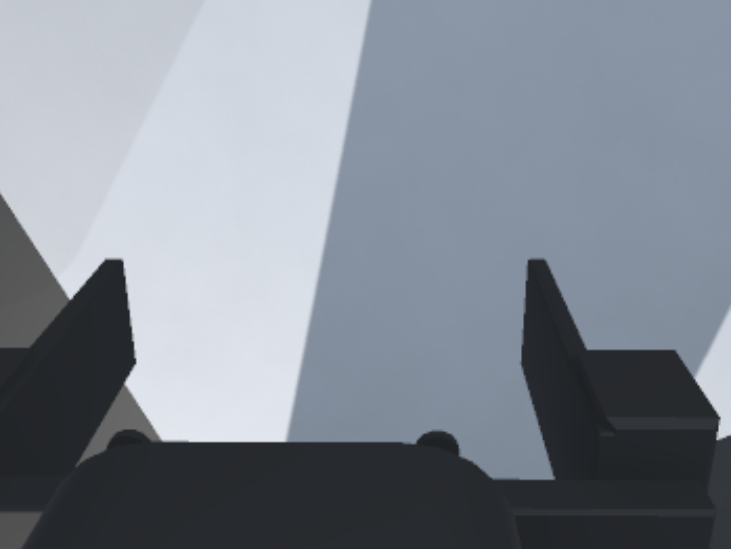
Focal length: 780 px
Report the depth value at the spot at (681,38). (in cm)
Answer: ~27.5 centimetres
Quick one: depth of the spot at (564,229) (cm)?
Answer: ~30.4 centimetres
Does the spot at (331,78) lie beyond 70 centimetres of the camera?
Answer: no
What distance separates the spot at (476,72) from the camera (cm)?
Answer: ~28.1 centimetres
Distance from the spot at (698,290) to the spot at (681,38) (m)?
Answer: ~0.100 metres
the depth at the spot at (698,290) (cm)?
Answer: ~31.2 centimetres
